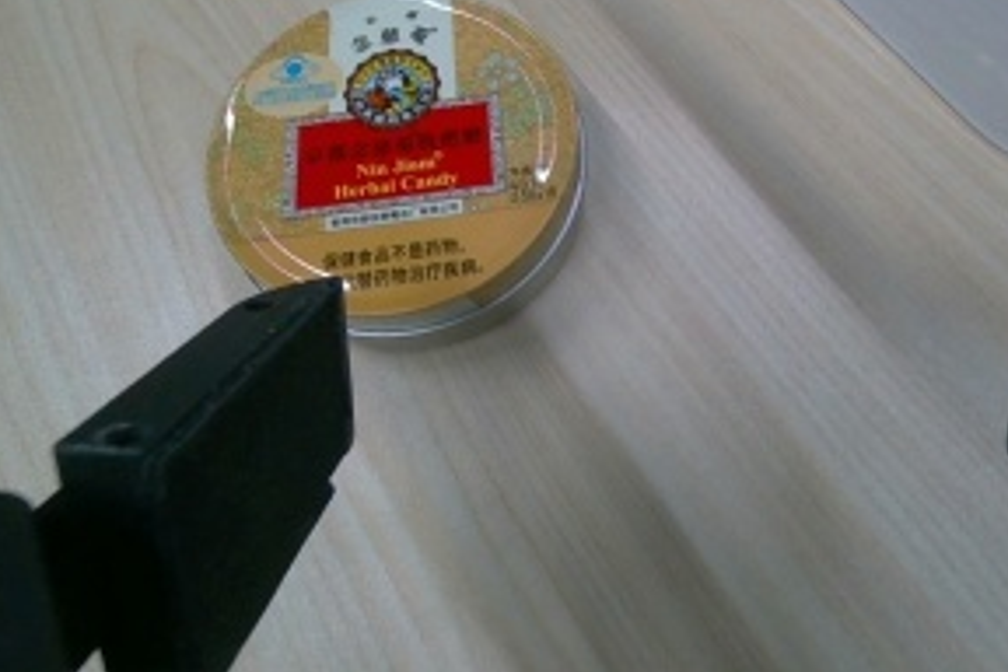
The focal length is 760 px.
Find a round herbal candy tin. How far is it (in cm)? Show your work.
Position in the image: (397, 159)
Edge pixels: (208, 166), (582, 166)
Span in the image = 582 − 208 = 374 px
Actual span ≈ 6.9 cm
Distance = focal length × actual span ÷ span in the image = 760 × 6.9 ÷ 374 = 14.0 cm
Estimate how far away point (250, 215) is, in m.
0.136
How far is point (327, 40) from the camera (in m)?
0.150
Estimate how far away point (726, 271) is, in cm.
15.4
